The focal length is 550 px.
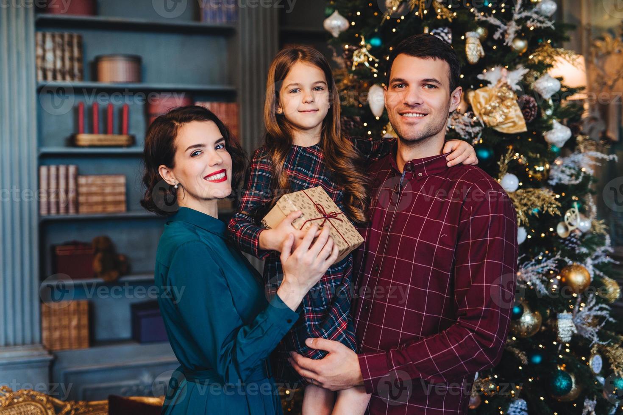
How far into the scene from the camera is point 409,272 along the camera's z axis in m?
1.55

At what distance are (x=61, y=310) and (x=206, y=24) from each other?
2132 millimetres

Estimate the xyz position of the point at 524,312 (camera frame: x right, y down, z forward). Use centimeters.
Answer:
(91, 45, 234)

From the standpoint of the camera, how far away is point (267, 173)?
1.79 m

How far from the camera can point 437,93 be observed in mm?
1602

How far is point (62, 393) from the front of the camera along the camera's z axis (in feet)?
11.4

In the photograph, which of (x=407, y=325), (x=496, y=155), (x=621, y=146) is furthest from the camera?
(x=621, y=146)

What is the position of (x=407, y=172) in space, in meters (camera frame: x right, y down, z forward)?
(0.29, -0.10, 1.66)

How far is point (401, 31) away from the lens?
2.49 metres

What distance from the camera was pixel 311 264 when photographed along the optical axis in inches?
55.0

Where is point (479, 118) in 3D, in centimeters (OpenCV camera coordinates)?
(71, -38, 232)

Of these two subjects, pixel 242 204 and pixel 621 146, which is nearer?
pixel 242 204

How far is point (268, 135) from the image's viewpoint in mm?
1917

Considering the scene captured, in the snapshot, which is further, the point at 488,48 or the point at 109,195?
the point at 109,195

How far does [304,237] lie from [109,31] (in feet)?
10.0

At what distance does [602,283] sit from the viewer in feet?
8.58

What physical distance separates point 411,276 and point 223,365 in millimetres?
568

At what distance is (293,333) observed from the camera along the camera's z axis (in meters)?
1.67

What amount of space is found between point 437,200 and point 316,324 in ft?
1.70

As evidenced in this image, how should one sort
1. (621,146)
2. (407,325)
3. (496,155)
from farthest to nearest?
(621,146), (496,155), (407,325)

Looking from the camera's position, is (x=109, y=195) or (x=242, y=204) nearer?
(x=242, y=204)

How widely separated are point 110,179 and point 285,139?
6.99 feet

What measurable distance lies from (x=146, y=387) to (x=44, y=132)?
1.85 m
